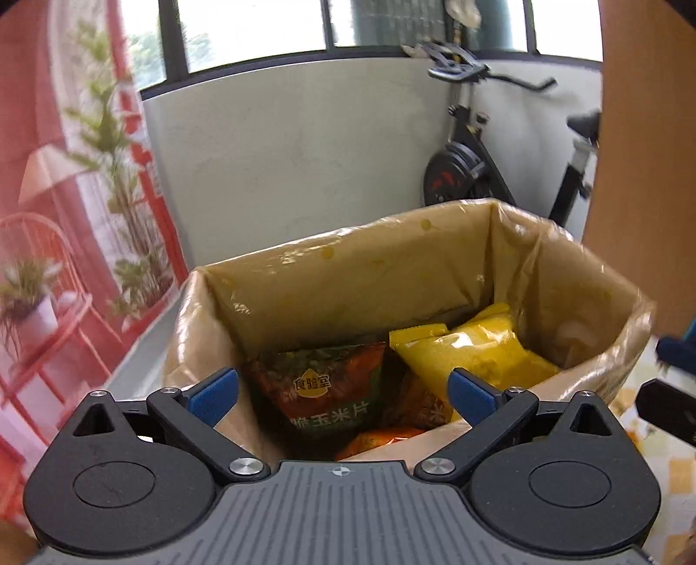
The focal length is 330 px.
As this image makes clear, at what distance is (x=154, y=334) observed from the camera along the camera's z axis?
106.7 centimetres

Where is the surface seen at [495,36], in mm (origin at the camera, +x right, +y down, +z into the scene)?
(772, -1297, 1115)

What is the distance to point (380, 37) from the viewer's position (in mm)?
1288

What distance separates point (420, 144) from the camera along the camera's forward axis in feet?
4.964

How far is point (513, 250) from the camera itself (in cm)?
26.2

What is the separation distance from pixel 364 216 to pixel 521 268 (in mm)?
1440

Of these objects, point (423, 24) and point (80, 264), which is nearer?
point (80, 264)

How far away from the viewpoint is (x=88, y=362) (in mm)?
730

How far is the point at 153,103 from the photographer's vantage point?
3.402 ft

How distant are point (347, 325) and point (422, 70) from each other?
1.577 m

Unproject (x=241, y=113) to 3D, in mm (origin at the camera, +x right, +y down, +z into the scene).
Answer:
(-431, -768, 1189)

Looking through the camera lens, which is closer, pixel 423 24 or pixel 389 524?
pixel 389 524

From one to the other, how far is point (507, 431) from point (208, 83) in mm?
1491

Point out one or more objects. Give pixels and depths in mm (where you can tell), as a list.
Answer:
- cardboard box (348,269): 265 mm
- orange pack (383,439)
- yellow snack bag (474,352)
- brown panel (644,165)

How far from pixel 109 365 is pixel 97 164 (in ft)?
2.073

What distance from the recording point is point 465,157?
1.182 metres

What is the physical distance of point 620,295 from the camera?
0.524 feet

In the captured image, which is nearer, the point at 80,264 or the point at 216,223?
the point at 80,264
